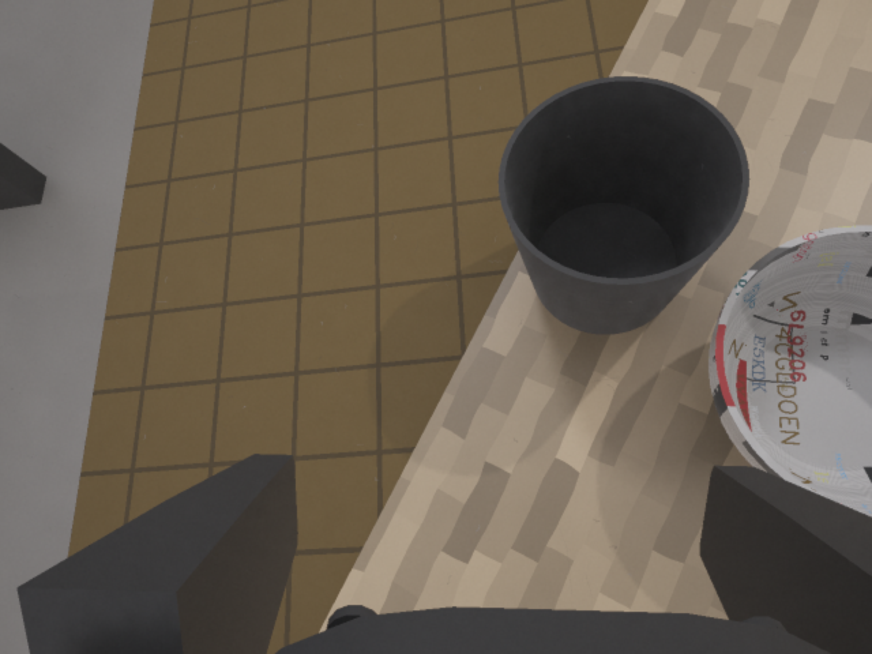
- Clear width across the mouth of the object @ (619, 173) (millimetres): 74
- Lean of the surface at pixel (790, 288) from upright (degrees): 31
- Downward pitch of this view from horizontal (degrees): 68
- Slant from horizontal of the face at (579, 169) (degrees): 83
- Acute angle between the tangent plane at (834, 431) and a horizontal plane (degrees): 0
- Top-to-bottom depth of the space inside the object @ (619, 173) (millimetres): 67
